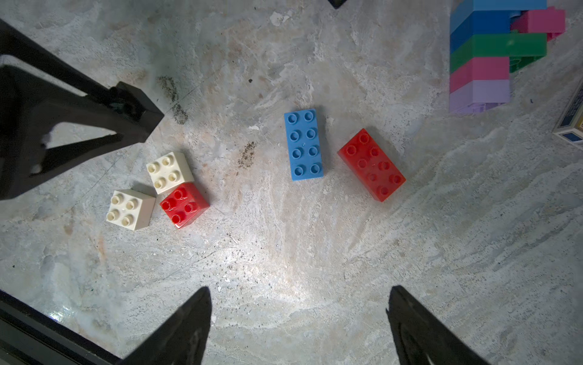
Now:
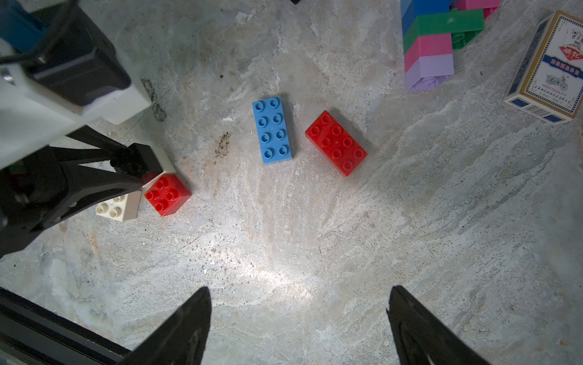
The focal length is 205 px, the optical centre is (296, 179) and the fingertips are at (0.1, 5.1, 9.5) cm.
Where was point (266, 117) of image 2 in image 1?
[299, 131]
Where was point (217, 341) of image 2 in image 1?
[228, 363]
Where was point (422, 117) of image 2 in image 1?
[464, 143]
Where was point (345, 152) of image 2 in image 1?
[382, 176]
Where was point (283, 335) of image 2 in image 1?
[298, 363]
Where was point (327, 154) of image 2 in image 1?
[362, 176]
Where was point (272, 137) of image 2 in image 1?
[304, 153]
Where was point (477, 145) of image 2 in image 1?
[521, 177]
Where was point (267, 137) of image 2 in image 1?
[299, 153]
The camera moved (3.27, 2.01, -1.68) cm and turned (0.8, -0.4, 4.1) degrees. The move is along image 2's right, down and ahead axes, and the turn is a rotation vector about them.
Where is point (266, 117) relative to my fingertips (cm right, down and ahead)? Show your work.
Match in image 1: (299, 131)
Lens distortion: small
With the camera's turn undone = (299, 131) rotated by (-0.8, 0.4, -4.1) degrees = (297, 134)
Parallax in x = 297 - 266 = 31 px
Pixels from centre = 297 - 296 = 1 px
Depth = (focal length × move right - pixels from centre × move ahead) / parallax = (205 × 3.27 - 1 × (-1.68)) / 31 = (670.35 - (-1.68)) / 31 = 672.03 / 31 = 21.7 cm
Right of the camera ≈ -3.3 cm
Down from the camera ≈ -6.1 cm
From the fingertips = (right, down, depth) - fingertips = (-3.3, -6.1, 21.7) - (0.1, 5.1, 9.5) = (-3.4, -11.2, 12.2) cm
Is that point where the fingertips would close? no
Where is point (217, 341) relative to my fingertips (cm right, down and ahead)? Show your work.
Match in image 1: (228, 363)
Lens distortion: small
With the camera's turn undone = (228, 363) rotated by (-0.8, 0.4, -4.1) degrees = (242, 372)
Parallax in y = 372 - 341 = 31 px
Pixels from centre = 372 - 179 = 193 px
Depth = (focal length × move down - pixels from centre × move ahead) / parallax = (205 × 2.01 - 193 × (-1.68)) / 31 = (412.05 - (-324.24)) / 31 = 736.29 / 31 = 23.8 cm
Right of the camera ≈ -9.2 cm
Down from the camera ≈ 17.5 cm
From the fingertips = (right, down, depth) - fingertips = (-9.2, 17.5, 23.8) - (0.1, 5.1, 9.5) = (-9.3, 12.4, 14.3) cm
Is that point where the fingertips would close? no
